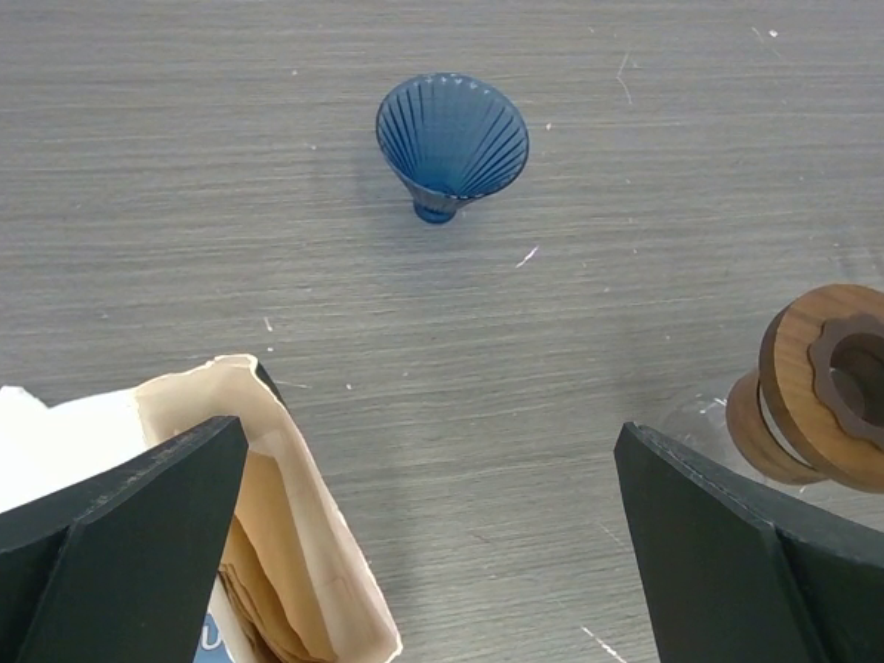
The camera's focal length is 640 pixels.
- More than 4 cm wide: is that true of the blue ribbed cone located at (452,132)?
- yep
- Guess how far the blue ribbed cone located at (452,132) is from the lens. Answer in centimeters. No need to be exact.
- Close to 42 cm.
